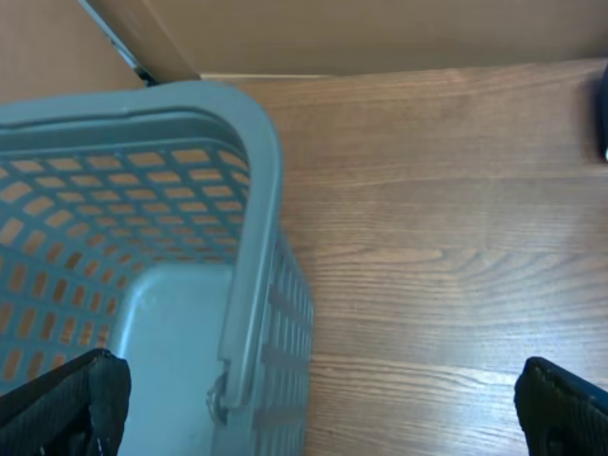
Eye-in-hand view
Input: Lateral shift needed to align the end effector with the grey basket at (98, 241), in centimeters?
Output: 22.6 cm left.
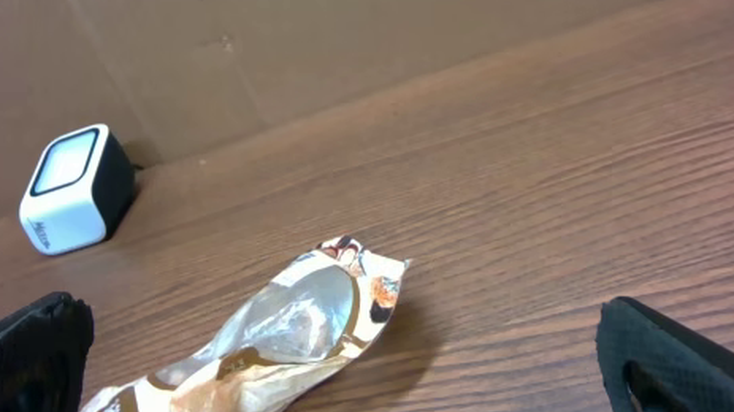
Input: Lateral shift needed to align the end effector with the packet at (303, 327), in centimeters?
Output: 2.7 cm left.
